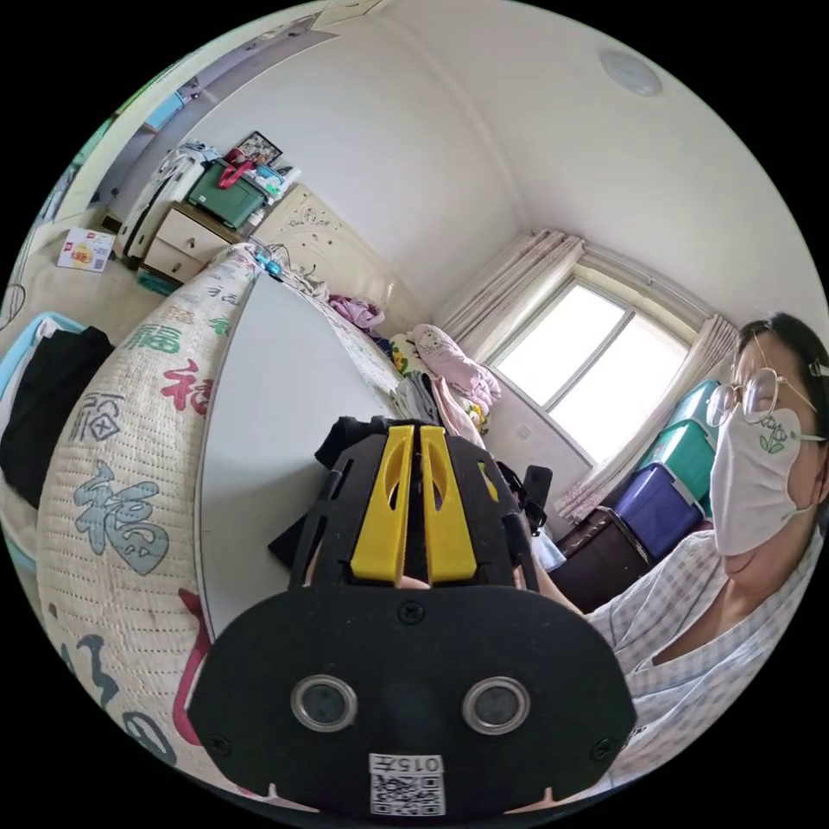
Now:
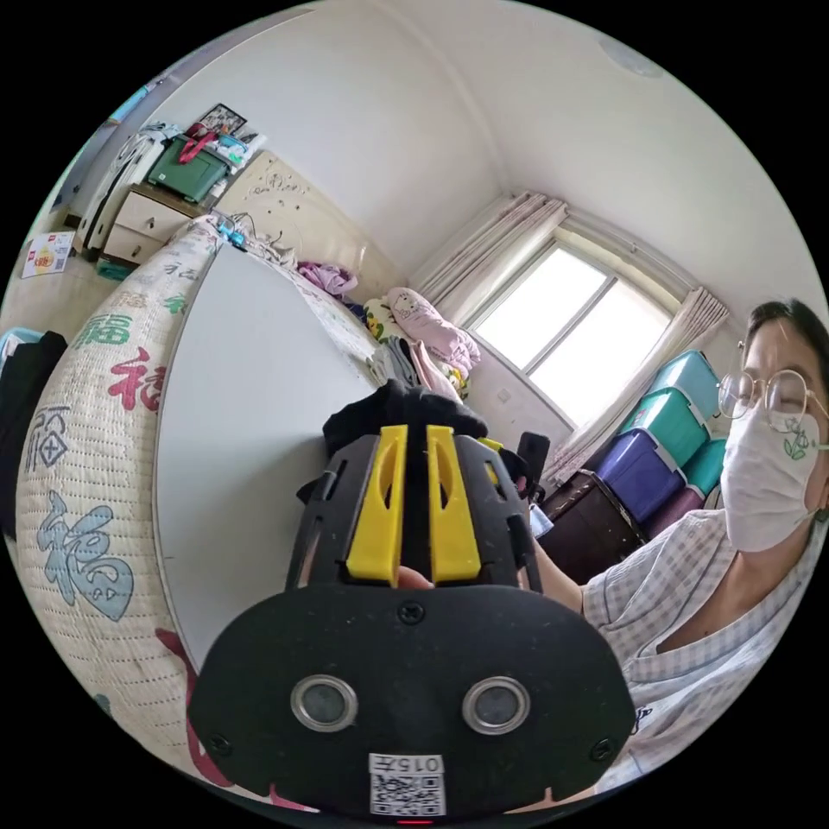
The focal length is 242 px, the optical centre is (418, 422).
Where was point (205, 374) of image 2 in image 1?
[249, 392]
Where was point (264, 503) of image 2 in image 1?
[296, 506]
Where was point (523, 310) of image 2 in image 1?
[544, 347]
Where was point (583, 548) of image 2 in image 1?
[598, 586]
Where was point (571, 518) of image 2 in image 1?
[586, 555]
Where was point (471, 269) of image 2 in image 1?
[493, 307]
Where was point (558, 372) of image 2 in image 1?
[577, 409]
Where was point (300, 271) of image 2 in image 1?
[331, 304]
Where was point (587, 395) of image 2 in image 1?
[606, 432]
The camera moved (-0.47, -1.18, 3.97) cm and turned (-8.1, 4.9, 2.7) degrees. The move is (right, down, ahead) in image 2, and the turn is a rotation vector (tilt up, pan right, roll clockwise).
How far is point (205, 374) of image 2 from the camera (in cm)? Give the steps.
Same point in image 1: (249, 392)
Lens distortion: too large to triangulate
Depth by eye ≈ 23.7 cm
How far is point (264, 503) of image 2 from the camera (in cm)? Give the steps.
Same point in image 1: (296, 506)
Lens distortion: too large to triangulate
Depth by eye ≈ 19.1 cm
